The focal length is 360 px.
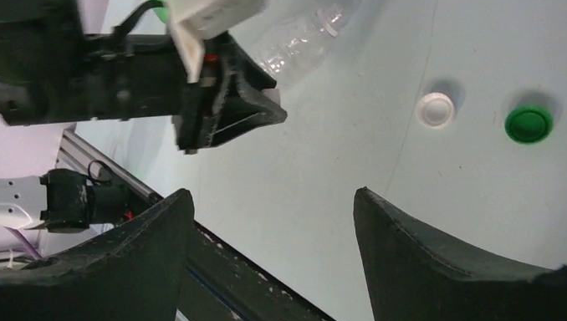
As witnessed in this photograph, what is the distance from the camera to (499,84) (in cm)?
29.7

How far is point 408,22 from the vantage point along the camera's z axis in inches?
13.64

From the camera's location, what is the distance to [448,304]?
0.222 feet

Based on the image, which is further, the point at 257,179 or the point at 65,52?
the point at 257,179

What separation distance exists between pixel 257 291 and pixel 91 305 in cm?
37.7

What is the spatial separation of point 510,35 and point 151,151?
0.500m

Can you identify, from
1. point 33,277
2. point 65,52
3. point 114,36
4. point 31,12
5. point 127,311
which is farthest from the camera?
point 114,36

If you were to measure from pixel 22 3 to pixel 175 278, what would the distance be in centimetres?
12.8

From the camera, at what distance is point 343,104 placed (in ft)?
1.251

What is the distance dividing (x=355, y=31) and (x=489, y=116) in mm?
159

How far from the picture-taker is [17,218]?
439mm

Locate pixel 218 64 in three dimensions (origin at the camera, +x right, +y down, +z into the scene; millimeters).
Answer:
(-40, -58, 217)

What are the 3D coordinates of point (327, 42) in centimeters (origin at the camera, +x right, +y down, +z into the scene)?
(4.9, -13.2, 39.9)

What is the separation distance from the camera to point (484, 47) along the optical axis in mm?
306

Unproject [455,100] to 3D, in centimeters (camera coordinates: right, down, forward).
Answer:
(15.0, -5.2, 31.6)

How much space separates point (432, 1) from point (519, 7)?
2.81 inches

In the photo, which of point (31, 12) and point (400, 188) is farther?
point (400, 188)

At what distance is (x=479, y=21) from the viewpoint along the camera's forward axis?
31.0cm

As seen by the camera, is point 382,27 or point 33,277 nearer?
point 33,277

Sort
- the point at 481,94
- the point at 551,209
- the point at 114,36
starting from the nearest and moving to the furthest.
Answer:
the point at 114,36 < the point at 551,209 < the point at 481,94

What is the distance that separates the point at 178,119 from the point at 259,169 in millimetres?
198

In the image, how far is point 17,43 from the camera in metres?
0.152

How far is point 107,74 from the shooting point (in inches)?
8.34
